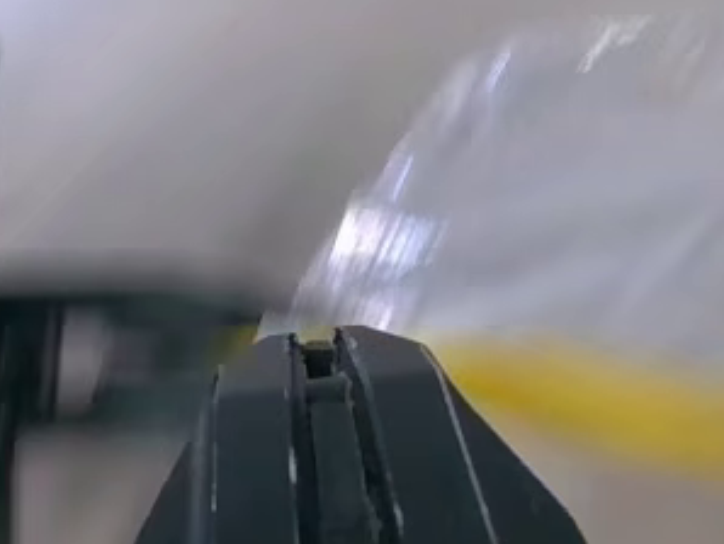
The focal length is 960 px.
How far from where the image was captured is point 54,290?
0.198 meters

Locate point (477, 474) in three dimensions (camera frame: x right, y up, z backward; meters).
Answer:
(0.008, -0.014, -0.070)

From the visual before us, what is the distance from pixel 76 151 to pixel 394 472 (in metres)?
0.322

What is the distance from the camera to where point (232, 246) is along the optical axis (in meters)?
0.281

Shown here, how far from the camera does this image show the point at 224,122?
1.087ft

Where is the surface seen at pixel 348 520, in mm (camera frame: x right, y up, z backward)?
(-1, -18, -69)

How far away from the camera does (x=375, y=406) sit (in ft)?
0.242

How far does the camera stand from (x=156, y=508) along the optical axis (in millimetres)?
69

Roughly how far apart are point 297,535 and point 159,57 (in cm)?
34.1

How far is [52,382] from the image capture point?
20.5cm

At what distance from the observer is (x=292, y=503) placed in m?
0.066

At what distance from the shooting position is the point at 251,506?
66 mm

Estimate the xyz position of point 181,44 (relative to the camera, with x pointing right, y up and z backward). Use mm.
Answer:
(-72, 91, -379)

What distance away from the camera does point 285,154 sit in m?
0.301
